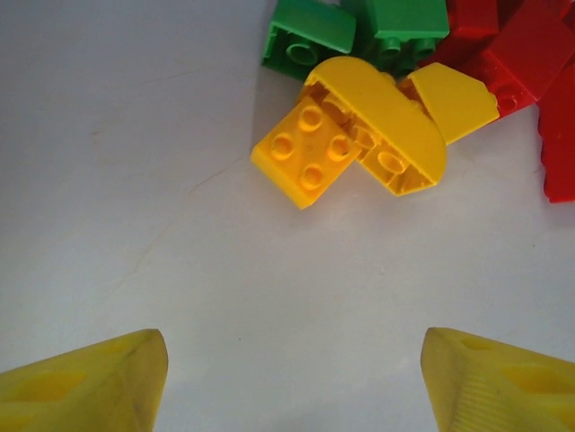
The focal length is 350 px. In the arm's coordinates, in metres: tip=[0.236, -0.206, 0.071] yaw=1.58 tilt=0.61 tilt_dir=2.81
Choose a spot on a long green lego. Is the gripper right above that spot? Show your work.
Long green lego: pixel (400, 31)
Spot straight below the gripper: (263, 316)
Error right in the picture ≈ 0.049 m
Error up in the picture ≈ 0.111 m
Picture right, in the arm's axes = (cos(yaw), sin(yaw)) = (cos(1.58), sin(1.58)) = (-0.009, 1.000)
Picture up, in the arm's axes = (-sin(yaw), cos(yaw)) = (-1.000, -0.009)
Move = error right × picture right + error up × picture up = 0.049 × (-0.009, 1.000) + 0.111 × (-1.000, -0.009) = (-0.111, 0.048) m
Goal = tip + move = (0.236, -0.206) + (-0.111, 0.048) = (0.125, -0.158) m
Distance to move = √((-0.111)² + 0.048²) = 0.121 m
Lined up (within 0.02 m)? 0.121 ≥ 0.02, so no
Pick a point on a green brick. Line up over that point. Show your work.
Green brick: pixel (310, 31)
Spot straight below the gripper: (263, 316)
Error right in the picture ≈ 0.013 m
Error up in the picture ≈ 0.106 m
Picture right, in the arm's axes = (cos(yaw), sin(yaw)) = (cos(1.58), sin(1.58)) = (-0.009, 1.000)
Picture up, in the arm's axes = (-sin(yaw), cos(yaw)) = (-1.000, -0.009)
Move = error right × picture right + error up × picture up = 0.013 × (-0.009, 1.000) + 0.106 × (-1.000, -0.009) = (-0.106, 0.012) m
Goal = tip + move = (0.236, -0.206) + (-0.106, 0.012) = (0.130, -0.194) m
Distance to move = √((-0.106)² + 0.012²) = 0.107 m
Lined up before moving (within 0.02 m)? 0.107 ≥ 0.02, so no
